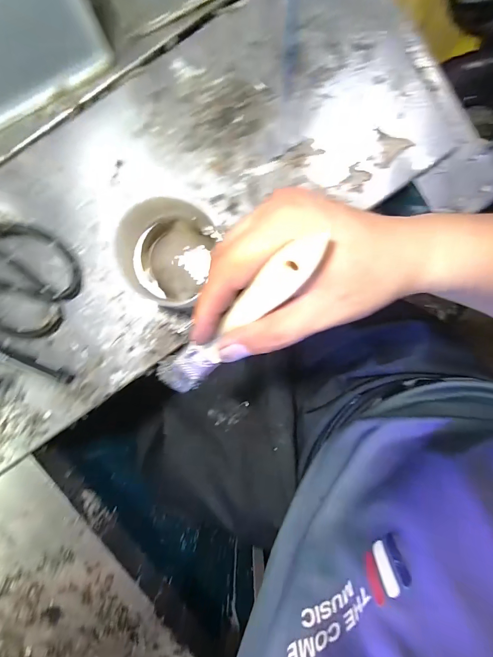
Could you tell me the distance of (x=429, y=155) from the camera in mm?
336

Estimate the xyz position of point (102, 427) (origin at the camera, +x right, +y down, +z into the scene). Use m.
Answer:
(-0.210, 0.147, 0.480)

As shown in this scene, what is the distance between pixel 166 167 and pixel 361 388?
1.160 ft

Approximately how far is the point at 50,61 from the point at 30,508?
43.0 centimetres

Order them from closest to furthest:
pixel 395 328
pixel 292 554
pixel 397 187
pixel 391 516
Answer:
1. pixel 391 516
2. pixel 292 554
3. pixel 397 187
4. pixel 395 328

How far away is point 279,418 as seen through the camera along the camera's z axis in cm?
44.7

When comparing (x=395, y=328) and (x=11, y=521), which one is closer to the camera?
(x=11, y=521)

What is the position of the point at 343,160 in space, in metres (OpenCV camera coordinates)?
(0.102, -0.171, 0.328)

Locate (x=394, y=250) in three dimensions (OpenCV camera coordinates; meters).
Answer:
(0.076, -0.039, 0.159)

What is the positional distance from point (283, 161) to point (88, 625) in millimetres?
541

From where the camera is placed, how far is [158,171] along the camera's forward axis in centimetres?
32.0

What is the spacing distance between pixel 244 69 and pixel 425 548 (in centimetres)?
43.3

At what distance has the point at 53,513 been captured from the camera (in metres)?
0.341

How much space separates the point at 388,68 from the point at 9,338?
0.468 meters

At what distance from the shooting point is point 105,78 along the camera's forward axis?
322 mm

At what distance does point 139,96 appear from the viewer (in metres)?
0.321

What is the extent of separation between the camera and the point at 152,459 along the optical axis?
21.20 inches

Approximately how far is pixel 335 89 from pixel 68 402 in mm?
415

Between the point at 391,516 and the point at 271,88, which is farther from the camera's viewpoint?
the point at 271,88

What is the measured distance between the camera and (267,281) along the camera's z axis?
158mm

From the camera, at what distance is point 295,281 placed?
15.0 centimetres

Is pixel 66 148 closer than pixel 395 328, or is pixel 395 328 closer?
pixel 66 148

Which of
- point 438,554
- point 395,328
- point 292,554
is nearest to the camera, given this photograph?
point 438,554
